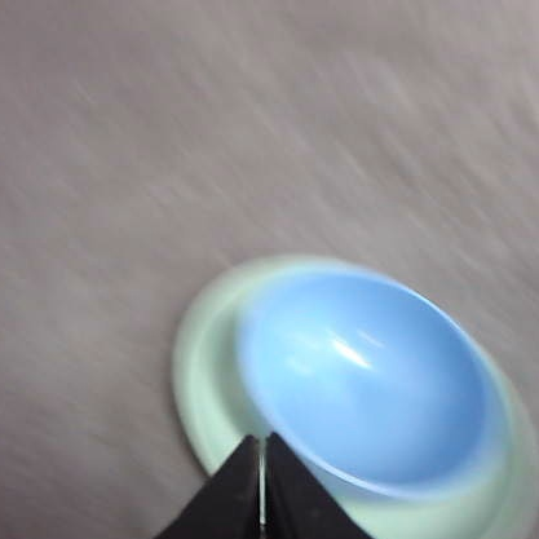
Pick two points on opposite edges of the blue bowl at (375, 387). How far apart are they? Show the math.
Actual size ≈ 14.0 cm
Opposite edges: (272, 283), (468, 480)
Apparent size = √((468 - 272)² + (480 - 283)²) = 278 px
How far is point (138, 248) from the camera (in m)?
0.407
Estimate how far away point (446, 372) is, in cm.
34.0
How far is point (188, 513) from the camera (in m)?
0.089
